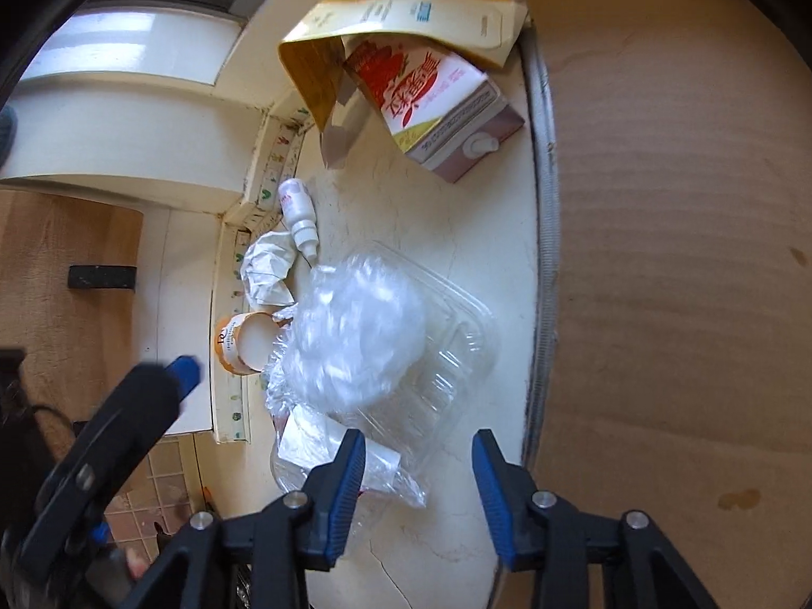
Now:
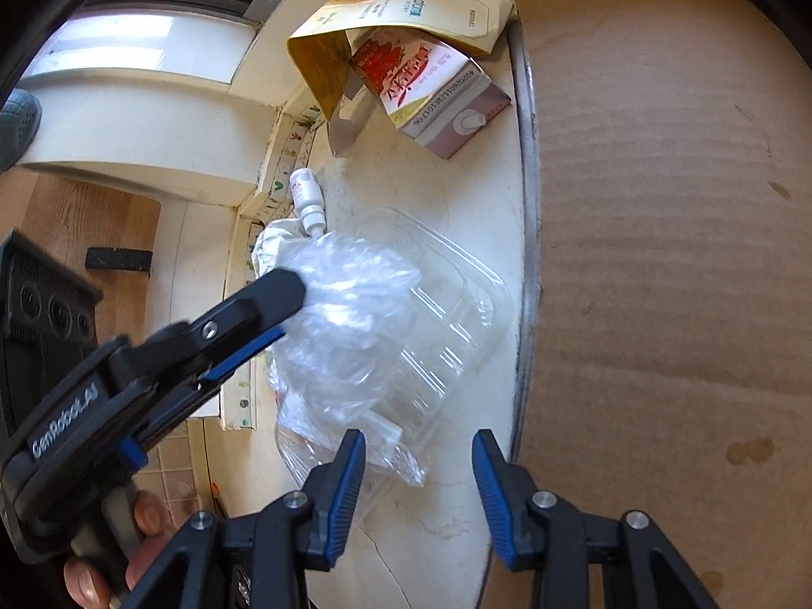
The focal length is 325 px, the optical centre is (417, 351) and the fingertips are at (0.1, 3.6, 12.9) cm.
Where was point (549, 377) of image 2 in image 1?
[560, 430]
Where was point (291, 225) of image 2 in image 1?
[281, 240]
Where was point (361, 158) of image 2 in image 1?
[356, 170]
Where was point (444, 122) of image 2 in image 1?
[453, 146]
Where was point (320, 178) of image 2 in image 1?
[311, 188]
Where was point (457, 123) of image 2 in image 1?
[467, 147]
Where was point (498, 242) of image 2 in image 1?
[509, 281]
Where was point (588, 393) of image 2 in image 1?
[596, 446]
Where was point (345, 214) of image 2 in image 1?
[340, 232]
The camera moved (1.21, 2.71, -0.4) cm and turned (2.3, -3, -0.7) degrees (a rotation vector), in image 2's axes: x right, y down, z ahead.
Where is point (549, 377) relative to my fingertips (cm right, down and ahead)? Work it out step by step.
Match in image 1: (560, 430)
Lens distortion: too large to triangulate
Depth by eye ≈ 12.4 cm
Right of the camera ≈ 5.3 cm
Down from the camera ≈ 1.1 cm
From the fingertips = (right, down, depth) - fingertips = (5.3, 1.1, 12.4) - (0.1, 3.6, 12.9) = (5.2, -2.5, -0.5) cm
Would the fingertips close on that exact spot? no
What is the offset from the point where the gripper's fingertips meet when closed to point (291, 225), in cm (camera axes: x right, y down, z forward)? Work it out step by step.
Match in image 1: (281, 240)
Lens distortion: too large to triangulate
Depth by eye ≈ 23.2 cm
Right of the camera ≈ -10.2 cm
Down from the camera ≈ -10.1 cm
From the fingertips = (right, down, depth) - fingertips = (-10.2, -10.1, 23.2) - (0.1, 3.6, 12.9) = (-10.3, -13.7, 10.3) cm
Would the fingertips close on that exact spot? no
